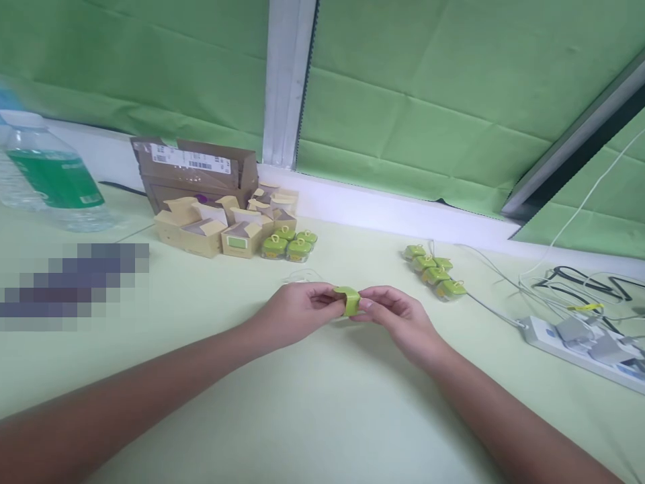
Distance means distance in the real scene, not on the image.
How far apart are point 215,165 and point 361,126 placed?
1.236 feet

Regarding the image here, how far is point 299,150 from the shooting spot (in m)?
0.61

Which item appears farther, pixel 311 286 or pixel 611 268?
pixel 611 268

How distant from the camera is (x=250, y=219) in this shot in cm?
43.3

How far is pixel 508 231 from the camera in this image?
0.63 m

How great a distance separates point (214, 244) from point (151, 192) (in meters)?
0.20

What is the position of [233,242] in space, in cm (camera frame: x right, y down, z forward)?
(-16.0, 0.1, 42.8)

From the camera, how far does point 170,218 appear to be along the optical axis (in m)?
0.42

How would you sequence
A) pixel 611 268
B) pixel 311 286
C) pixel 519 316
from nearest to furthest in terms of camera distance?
pixel 311 286 < pixel 519 316 < pixel 611 268

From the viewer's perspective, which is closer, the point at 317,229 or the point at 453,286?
the point at 453,286

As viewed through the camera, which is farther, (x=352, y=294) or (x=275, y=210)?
(x=275, y=210)

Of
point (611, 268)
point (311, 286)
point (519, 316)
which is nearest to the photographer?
point (311, 286)

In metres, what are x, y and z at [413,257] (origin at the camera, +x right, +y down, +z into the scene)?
(0.229, 0.051, 0.512)

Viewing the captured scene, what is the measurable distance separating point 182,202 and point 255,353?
0.34m

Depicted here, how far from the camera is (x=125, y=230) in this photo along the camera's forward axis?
494 mm

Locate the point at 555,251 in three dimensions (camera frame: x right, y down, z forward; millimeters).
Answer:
(811, 46, 629)

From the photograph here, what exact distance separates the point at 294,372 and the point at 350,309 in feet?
0.39

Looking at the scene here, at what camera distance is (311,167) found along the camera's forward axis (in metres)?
0.64

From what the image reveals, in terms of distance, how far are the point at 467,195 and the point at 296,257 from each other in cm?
61.3

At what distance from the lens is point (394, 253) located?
56.3 cm

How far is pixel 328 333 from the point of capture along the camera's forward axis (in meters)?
0.32

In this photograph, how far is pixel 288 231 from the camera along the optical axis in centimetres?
48.7

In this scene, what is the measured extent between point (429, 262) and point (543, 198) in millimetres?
536
